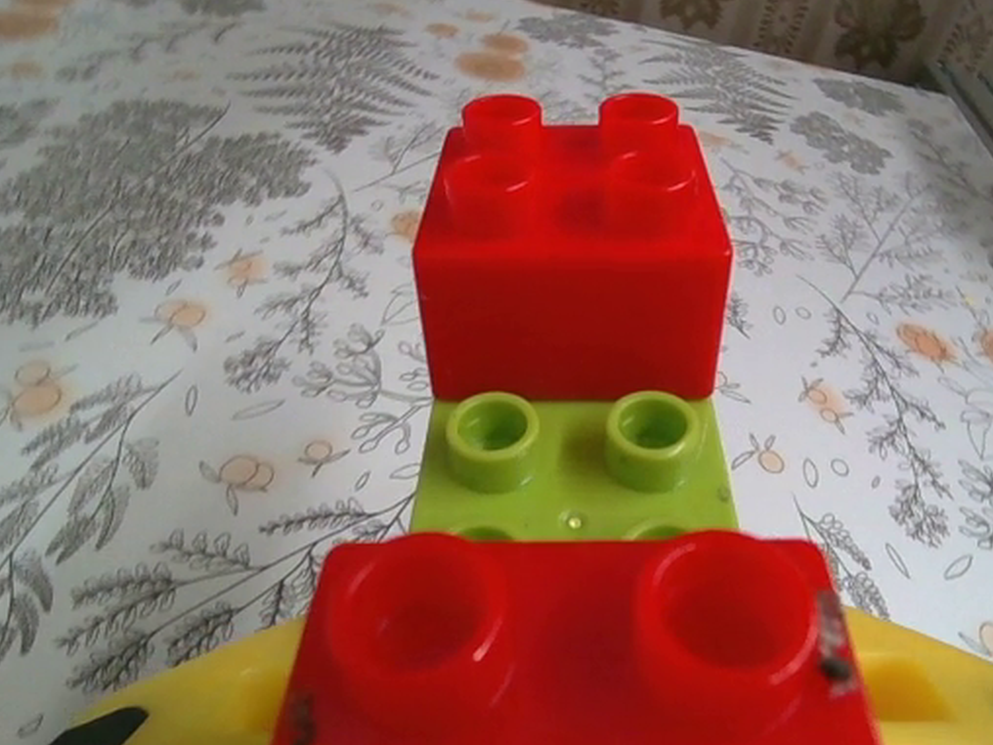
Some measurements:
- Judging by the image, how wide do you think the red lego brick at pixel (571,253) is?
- Approx. 3.1 cm.
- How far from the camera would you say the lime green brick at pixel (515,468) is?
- Approx. 7.4 cm.
